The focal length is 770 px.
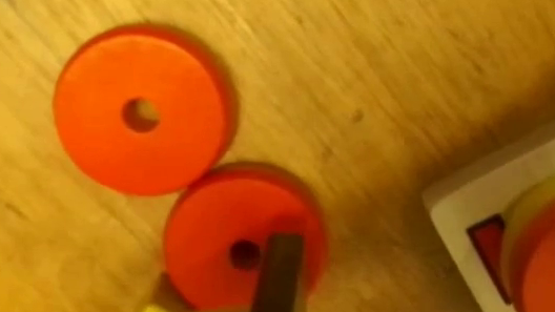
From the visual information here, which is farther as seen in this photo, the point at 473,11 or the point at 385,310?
the point at 385,310

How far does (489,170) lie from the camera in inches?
6.41

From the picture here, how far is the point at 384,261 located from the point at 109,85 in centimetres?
7.3

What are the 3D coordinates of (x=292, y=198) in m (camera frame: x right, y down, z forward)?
(0.004, 0.009, 0.168)

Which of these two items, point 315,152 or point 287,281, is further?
point 315,152

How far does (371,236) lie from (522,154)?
1.60 inches

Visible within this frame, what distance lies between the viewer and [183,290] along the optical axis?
0.175 meters

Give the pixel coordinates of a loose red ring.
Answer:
[231,233]

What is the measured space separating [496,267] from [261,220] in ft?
0.173

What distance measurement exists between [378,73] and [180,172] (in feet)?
0.158

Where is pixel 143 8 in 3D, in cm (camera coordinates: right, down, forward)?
(-2.8, -3.1, 16.8)

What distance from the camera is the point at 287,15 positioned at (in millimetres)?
166

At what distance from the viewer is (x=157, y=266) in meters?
0.185

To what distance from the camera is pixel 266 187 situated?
16.8cm

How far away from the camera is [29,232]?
18.5cm

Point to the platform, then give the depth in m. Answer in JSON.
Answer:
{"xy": [472, 200], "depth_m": 0.164}

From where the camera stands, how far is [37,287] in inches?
7.43

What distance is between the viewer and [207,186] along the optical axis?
0.168 metres

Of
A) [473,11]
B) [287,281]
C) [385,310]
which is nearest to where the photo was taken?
[287,281]
